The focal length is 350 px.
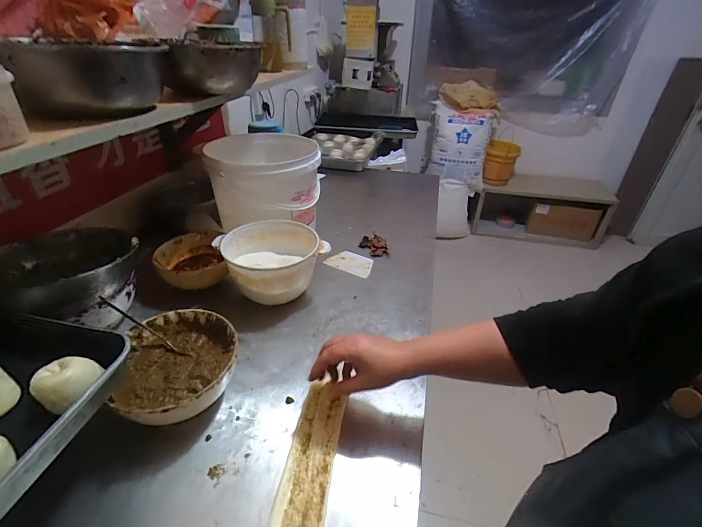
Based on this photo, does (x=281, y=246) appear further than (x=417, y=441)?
Yes

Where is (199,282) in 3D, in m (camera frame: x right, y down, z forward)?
(-0.302, 0.038, 0.693)

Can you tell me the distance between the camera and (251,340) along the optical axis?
0.614 meters

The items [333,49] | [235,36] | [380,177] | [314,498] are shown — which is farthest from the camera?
[333,49]

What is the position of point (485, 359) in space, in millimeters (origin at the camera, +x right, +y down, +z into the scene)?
(172, 121, 443)

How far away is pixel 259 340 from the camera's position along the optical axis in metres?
0.618

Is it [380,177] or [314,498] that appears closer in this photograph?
[314,498]

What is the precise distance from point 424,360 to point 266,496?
24.8cm

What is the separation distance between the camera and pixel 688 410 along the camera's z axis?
0.598 ft

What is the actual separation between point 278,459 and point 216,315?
231mm

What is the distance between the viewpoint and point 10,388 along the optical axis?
0.396 meters

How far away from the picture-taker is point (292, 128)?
2.051 metres

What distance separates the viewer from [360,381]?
1.464ft

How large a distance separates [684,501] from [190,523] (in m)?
0.432

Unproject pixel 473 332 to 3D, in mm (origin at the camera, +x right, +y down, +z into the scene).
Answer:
(158, 89, 447)

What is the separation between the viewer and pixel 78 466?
405 millimetres

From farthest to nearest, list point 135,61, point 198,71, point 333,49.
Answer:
point 333,49
point 198,71
point 135,61

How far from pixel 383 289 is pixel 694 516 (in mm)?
611

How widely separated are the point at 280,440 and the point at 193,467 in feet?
0.353

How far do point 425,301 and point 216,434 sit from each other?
45.6 centimetres

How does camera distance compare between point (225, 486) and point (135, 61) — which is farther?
point (135, 61)

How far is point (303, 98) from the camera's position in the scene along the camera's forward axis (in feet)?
6.559

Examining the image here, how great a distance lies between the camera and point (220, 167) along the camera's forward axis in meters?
0.735
